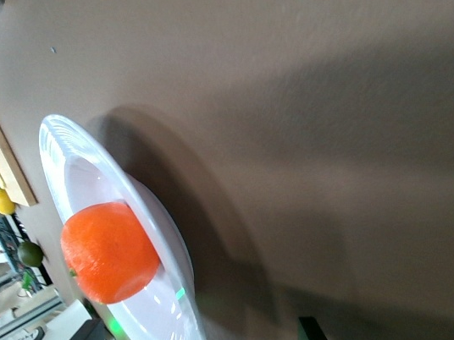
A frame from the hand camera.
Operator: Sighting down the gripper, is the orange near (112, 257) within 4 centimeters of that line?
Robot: No
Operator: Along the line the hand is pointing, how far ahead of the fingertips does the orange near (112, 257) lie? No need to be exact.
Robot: 5 centimeters from the fingertips.
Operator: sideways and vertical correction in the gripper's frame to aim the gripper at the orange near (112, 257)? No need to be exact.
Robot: Shift 6 centimeters left and 2 centimeters up.
